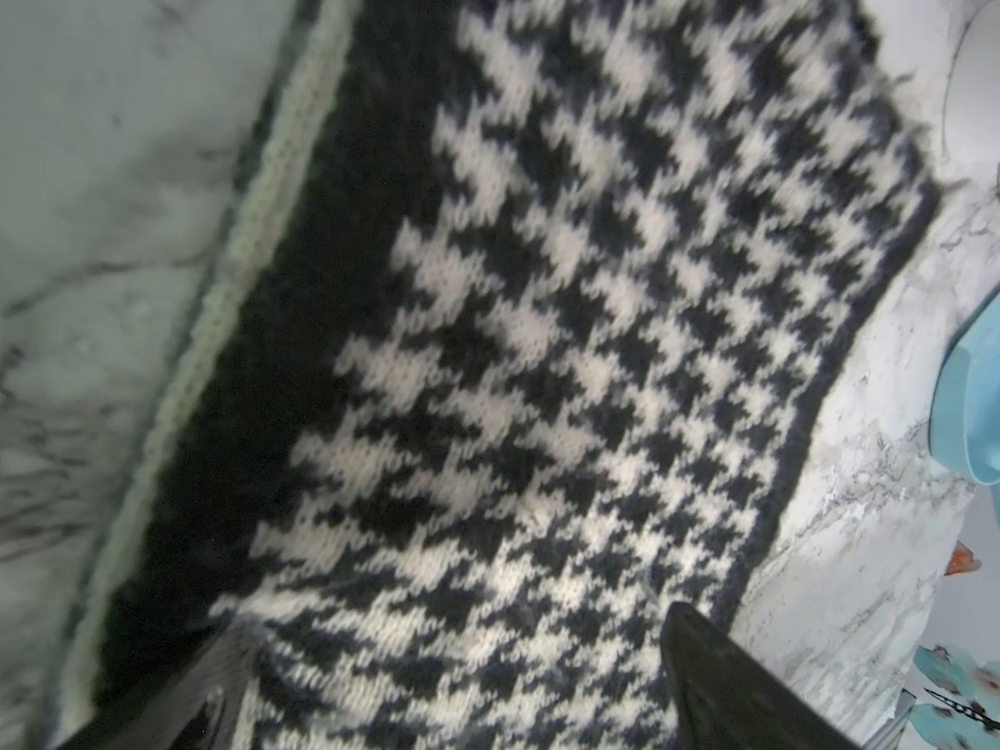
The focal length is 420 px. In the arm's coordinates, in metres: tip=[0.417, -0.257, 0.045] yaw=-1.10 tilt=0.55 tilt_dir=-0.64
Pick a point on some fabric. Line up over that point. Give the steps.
Fabric: pixel (610, 217)
Spot straight below the gripper: (404, 557)
Error right in the image ≈ 0.056 m
Error up in the image ≈ 0.085 m
Image right, in the arm's axes = (cos(yaw), sin(yaw)) = (cos(-1.10), sin(-1.10)) = (0.454, -0.891)
Image up, in the arm's axes = (-sin(yaw), cos(yaw)) = (0.891, 0.454)
Move = error right × image right + error up × image up = 0.056 × (0.454, -0.891) + 0.085 × (0.891, 0.454) = (0.101, -0.011) m
Target = tip + move = (0.417, -0.257) + (0.101, -0.011) = (0.518, -0.268) m
Length of the move = √(0.101² + (-0.011)²) = 0.102 m
Already lined up (within 0.02 m)? 0.102 ≥ 0.02, so no
